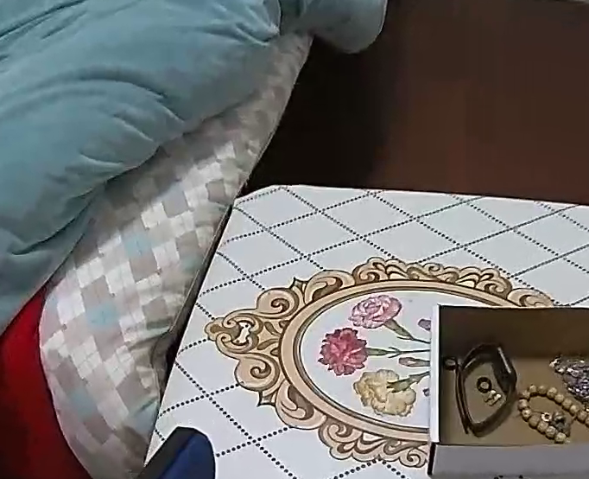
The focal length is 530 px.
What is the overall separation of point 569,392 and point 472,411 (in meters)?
0.090

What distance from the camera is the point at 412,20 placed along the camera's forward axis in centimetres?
194.5

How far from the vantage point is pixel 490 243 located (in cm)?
53.6

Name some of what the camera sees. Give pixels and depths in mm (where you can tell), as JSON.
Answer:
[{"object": "blue quilt", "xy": [18, 94], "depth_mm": 513}, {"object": "silver chain", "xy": [586, 375]}, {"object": "beige bead bracelet", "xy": [554, 413]}, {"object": "dark oval bangle", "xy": [481, 392]}]

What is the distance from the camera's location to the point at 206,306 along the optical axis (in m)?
0.535

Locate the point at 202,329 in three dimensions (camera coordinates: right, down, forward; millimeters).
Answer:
(-93, 87, 516)

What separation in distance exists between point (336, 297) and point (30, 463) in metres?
0.434

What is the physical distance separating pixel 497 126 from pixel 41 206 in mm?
1263

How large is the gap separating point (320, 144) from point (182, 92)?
2.789 ft

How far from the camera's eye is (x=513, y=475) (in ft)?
1.200

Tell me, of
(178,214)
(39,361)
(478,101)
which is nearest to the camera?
(39,361)

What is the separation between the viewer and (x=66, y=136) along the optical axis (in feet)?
1.662

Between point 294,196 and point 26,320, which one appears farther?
point 294,196

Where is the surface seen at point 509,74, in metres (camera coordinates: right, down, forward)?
(0.686, -0.559, 1.592)

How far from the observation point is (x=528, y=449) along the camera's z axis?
319 millimetres

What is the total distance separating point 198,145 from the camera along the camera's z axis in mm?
692

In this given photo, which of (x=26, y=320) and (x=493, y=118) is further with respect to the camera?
(x=493, y=118)

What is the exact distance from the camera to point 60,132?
50.4 centimetres
